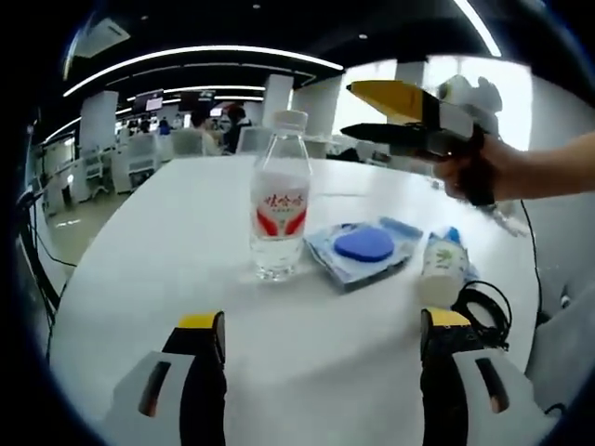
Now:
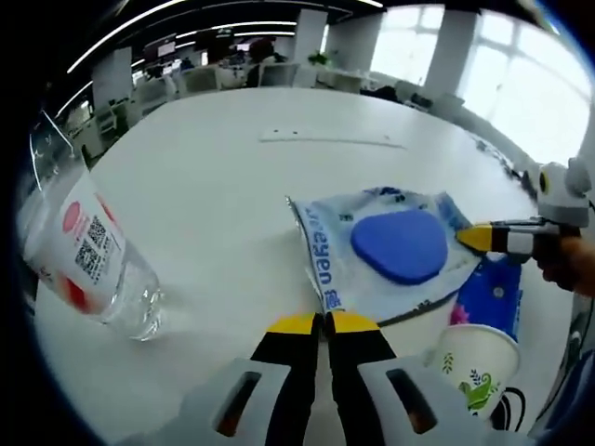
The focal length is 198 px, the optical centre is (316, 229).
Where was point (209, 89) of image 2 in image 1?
[196, 152]
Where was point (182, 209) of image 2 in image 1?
hidden
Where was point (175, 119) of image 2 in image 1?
[202, 172]
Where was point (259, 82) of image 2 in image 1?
[238, 147]
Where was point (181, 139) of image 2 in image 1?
[226, 188]
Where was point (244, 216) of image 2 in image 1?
[310, 228]
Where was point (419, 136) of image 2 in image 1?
[384, 187]
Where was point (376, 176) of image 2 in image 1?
[365, 211]
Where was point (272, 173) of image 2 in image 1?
[311, 210]
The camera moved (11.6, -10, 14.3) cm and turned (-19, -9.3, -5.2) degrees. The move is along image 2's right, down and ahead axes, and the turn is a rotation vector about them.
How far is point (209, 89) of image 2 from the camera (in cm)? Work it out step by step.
Match in image 1: (196, 152)
Lens distortion: too large to triangulate
Estimated depth ≈ 140.2 cm
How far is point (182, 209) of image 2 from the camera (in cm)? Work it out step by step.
Match in image 1: hidden, so can't triangulate
Estimated depth ≈ 17.1 cm
